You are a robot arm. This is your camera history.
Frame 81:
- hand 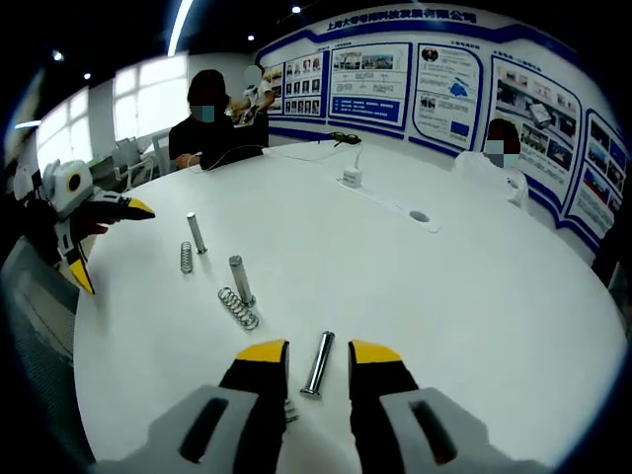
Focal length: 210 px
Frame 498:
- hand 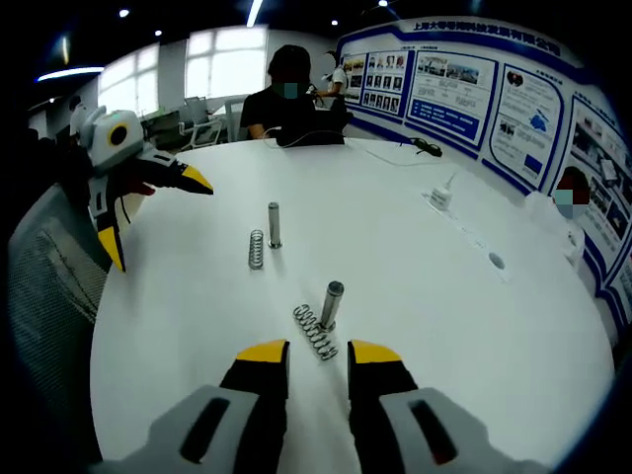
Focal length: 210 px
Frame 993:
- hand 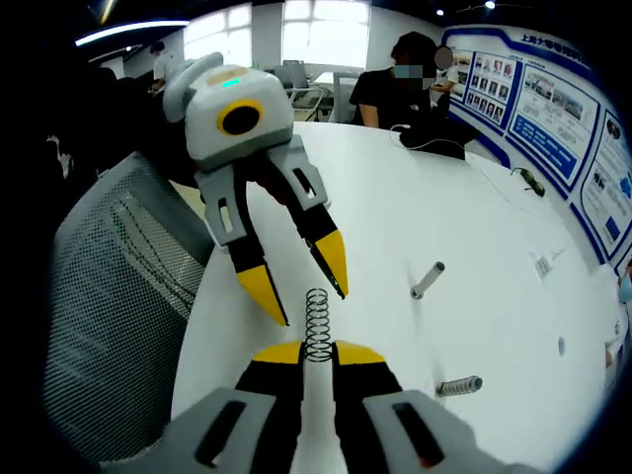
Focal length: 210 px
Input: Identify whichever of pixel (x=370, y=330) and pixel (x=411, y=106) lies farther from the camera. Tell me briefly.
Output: Pixel (x=411, y=106) is the more distant one.
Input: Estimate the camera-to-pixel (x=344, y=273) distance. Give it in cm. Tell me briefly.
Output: 14.5 cm.
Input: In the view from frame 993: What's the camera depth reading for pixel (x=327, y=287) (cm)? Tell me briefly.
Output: The depth is 22.0 cm.
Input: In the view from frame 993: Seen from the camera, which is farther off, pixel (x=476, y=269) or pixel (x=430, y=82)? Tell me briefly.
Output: Pixel (x=430, y=82).
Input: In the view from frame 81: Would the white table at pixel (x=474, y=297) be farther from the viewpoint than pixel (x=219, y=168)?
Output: No
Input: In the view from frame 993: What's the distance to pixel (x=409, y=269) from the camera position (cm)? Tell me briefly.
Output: Somewhere near 23.9 cm.
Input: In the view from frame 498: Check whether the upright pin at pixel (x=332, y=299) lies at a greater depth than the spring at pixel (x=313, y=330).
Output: No
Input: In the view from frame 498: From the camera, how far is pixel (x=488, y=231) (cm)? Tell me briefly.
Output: Estimated at 34.0 cm.
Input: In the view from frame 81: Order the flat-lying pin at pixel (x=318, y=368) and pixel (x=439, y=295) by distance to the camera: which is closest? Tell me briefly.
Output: The flat-lying pin at pixel (x=318, y=368) is nearer the lens.
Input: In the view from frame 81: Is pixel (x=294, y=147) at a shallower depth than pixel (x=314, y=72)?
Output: Yes
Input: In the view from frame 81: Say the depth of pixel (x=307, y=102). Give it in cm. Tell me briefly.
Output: It's about 263.8 cm away.
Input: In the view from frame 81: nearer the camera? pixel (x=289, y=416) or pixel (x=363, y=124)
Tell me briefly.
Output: Pixel (x=289, y=416) is nearer the lens.
